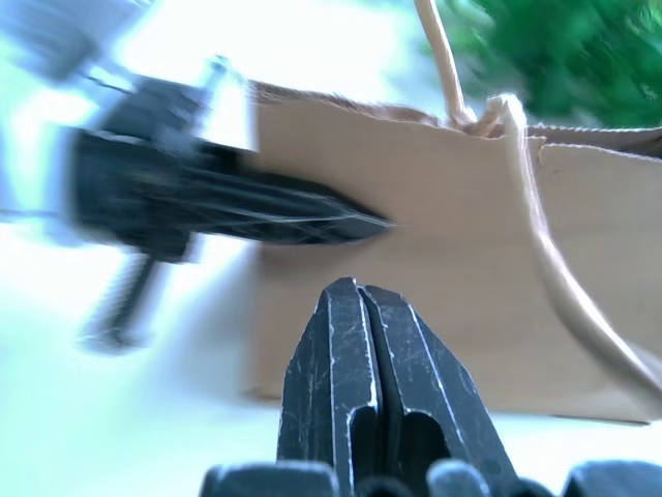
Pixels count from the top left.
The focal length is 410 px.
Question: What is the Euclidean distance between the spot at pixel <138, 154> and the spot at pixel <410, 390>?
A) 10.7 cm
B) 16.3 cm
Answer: A) 10.7 cm

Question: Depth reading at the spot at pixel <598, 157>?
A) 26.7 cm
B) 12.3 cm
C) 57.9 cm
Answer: B) 12.3 cm

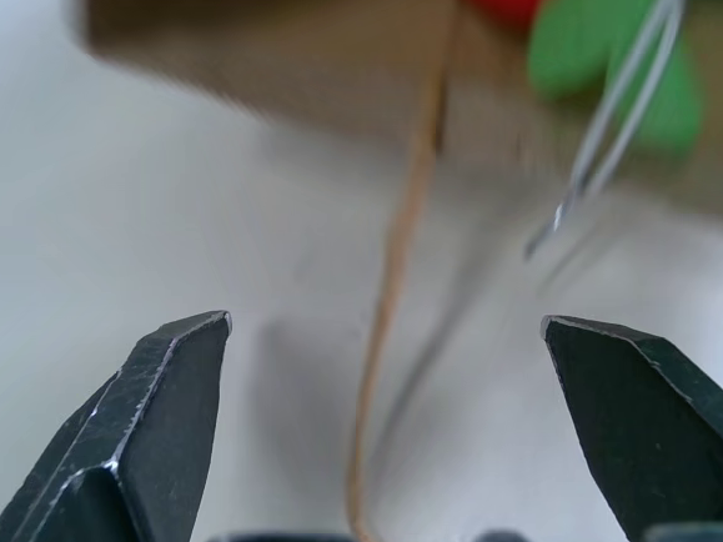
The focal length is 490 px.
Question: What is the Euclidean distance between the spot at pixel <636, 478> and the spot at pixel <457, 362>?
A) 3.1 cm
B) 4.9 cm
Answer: B) 4.9 cm

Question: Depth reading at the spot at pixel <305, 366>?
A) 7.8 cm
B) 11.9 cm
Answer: B) 11.9 cm

